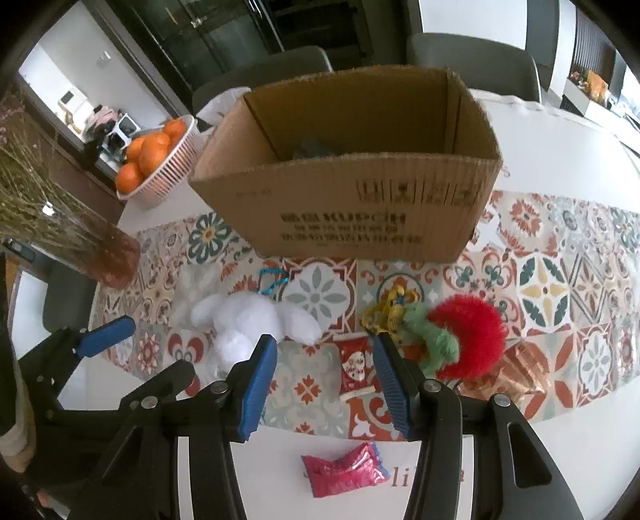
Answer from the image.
Query: The point at (369, 213) and the point at (492, 237): which of them is farther from the lens?
Result: point at (492, 237)
Query: From the camera's point of view, which is nearer: the point at (497, 211) or the point at (152, 297)?
Result: point at (497, 211)
Query: Is the point at (491, 252) nearer than 500 millimetres to the camera or not?
Result: yes
Query: Which lies at the greater depth: the point at (259, 356) or the point at (223, 461)?
Result: point at (259, 356)
